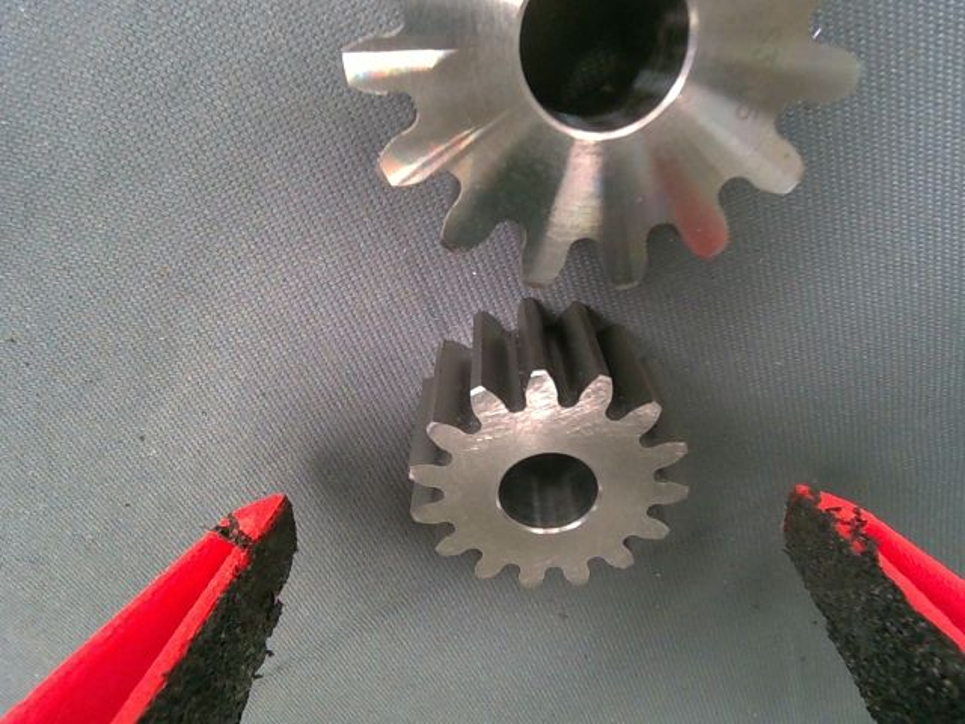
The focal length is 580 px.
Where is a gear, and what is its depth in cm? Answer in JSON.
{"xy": [517, 496], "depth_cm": 9.4}
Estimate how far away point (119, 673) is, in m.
0.063
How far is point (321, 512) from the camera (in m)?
0.122
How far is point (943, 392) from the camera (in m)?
0.109
